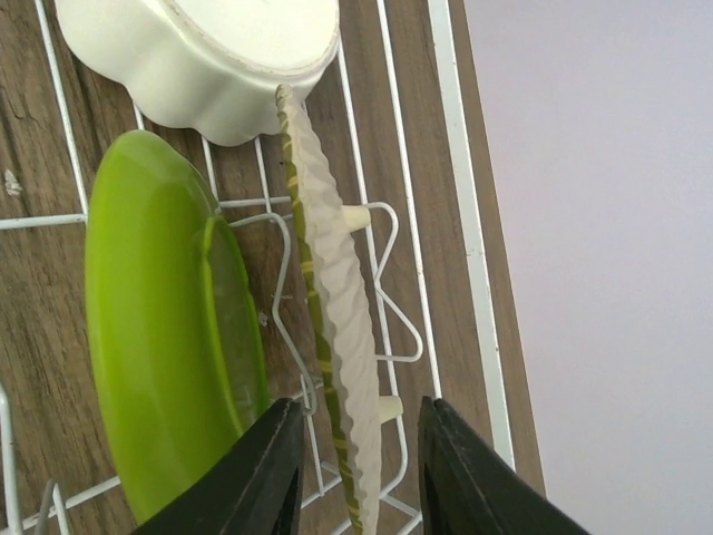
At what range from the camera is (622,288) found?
0.424 metres

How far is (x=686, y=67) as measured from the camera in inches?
13.91

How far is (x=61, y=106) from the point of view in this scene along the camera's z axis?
18.8cm

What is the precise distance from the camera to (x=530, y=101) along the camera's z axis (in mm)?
442

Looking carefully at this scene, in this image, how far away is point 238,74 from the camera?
0.595 feet

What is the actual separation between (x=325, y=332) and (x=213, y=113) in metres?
0.142

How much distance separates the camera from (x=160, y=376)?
0.327 ft

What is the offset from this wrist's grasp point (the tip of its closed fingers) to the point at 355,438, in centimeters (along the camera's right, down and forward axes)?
(-0.1, 0.7, 0.9)

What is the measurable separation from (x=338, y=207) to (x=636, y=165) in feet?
1.249

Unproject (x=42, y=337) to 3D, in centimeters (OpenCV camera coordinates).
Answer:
(-13.2, 2.9, 18.2)

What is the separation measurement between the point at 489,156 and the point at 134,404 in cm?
46.0

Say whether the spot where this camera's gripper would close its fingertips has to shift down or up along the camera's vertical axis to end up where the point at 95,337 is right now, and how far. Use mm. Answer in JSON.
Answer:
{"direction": "up", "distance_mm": 20}

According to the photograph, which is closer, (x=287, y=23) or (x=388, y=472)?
(x=287, y=23)

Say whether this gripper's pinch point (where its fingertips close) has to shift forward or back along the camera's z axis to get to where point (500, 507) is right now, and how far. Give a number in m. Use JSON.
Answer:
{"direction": "back", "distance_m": 0.042}

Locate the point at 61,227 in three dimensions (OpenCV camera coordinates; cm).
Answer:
(-12.9, -1.7, 18.9)

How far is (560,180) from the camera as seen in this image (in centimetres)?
44.0

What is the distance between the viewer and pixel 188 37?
0.544 ft

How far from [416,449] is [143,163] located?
31.6cm

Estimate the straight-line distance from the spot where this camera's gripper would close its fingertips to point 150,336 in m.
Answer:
0.052

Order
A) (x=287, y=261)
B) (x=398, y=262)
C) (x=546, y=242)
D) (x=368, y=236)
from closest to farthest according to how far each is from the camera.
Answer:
(x=287, y=261) < (x=368, y=236) < (x=398, y=262) < (x=546, y=242)

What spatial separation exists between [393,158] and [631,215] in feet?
0.773

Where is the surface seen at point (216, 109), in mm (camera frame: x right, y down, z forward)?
(-62, -71, 195)

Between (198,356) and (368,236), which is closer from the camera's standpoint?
(198,356)

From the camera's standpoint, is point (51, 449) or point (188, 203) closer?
point (188, 203)

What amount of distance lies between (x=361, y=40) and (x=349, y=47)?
0.056ft

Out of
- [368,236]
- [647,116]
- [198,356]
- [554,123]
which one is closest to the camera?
[198,356]

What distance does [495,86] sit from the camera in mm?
462
